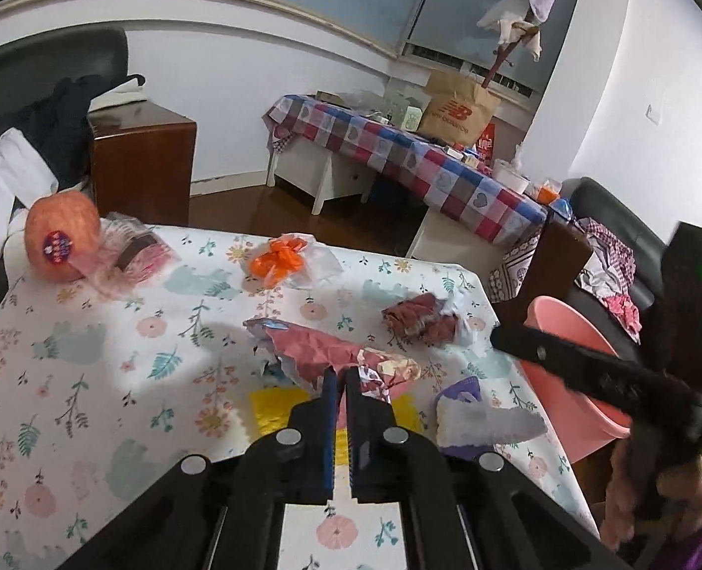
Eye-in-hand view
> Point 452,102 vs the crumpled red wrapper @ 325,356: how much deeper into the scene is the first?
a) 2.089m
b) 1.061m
b
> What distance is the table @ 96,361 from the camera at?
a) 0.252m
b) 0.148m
b
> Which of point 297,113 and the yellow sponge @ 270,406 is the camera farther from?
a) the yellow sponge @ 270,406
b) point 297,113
b
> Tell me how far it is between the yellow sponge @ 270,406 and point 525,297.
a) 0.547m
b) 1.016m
b
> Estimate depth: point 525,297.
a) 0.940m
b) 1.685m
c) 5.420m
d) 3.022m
a
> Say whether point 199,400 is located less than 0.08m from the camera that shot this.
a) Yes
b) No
b
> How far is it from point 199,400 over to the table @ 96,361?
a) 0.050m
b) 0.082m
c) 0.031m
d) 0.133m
b
